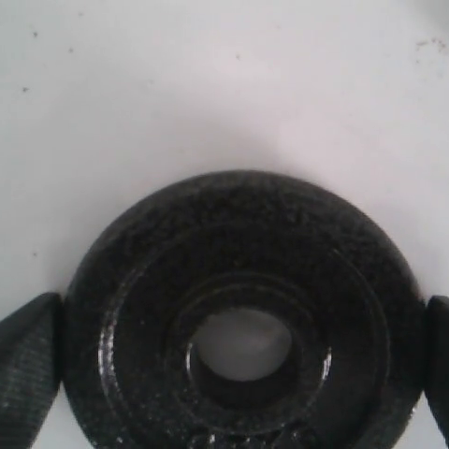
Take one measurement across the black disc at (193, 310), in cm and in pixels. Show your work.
Physical span: about 7.6 cm
Opposite edges: (66, 310), (423, 310)
Span in the image = 423 - 66 = 357 px
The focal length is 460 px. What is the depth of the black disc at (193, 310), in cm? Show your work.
Distance from the camera = focal length * physical span / span in the image = 460 * 7.6 / 357 = 9.8 cm
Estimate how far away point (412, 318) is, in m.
0.101
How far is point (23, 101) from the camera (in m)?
0.088
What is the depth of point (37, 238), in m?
0.096
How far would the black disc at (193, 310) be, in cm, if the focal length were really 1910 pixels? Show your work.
Distance from the camera = focal length * physical span / span in the image = 1910 * 7.6 / 357 = 40.7 cm
